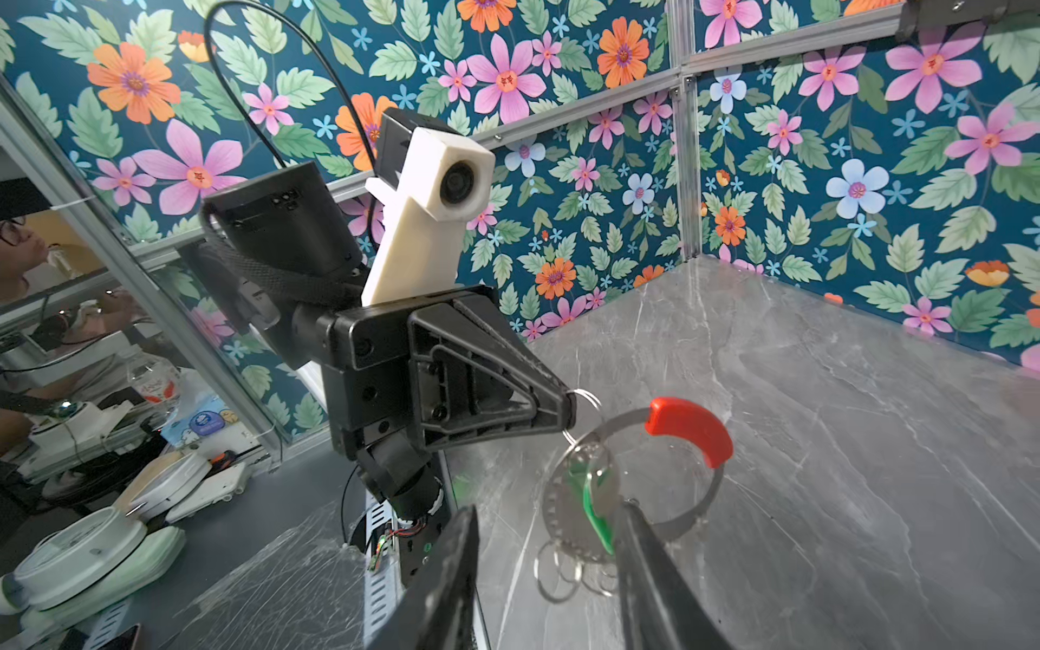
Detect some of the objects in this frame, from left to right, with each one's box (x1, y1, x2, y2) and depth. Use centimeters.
1. clear plastic bottle: [127, 352, 180, 414], 73.2 cm
2. white round plastic device: [132, 452, 211, 521], 61.5 cm

